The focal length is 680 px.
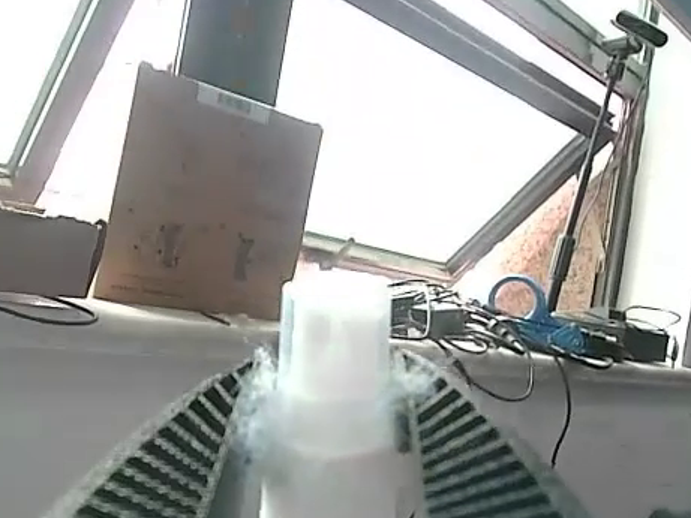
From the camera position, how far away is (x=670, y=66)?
1416 millimetres

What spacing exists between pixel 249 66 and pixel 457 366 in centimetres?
42.2

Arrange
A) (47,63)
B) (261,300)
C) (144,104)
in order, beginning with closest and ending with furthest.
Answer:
(144,104) < (261,300) < (47,63)

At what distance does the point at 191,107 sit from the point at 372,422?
0.51 metres

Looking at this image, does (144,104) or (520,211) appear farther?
(520,211)

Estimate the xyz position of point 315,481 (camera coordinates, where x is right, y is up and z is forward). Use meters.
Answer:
(-0.005, -0.038, 0.115)

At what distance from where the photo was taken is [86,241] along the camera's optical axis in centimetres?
45.4

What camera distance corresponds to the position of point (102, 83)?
0.84 metres

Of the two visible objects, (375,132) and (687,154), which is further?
(687,154)

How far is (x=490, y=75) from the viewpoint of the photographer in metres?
1.27

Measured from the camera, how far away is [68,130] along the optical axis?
845 mm

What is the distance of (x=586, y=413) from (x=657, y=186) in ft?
1.91

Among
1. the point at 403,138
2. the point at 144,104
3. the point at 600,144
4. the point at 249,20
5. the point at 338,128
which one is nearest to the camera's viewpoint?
the point at 144,104

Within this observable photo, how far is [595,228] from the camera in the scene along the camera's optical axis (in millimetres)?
1447

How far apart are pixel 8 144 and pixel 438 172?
0.79 meters

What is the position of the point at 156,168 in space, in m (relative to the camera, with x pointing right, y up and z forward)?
(-0.158, 0.076, 0.559)

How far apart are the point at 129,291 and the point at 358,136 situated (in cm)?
71.3

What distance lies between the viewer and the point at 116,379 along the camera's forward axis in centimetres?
50.9

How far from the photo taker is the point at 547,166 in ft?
4.84

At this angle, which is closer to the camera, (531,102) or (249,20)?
(249,20)

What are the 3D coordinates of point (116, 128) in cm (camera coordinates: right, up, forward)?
(-19.8, 11.4, 57.6)

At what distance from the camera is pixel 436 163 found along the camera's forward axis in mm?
1330

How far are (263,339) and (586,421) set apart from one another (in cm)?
63.1
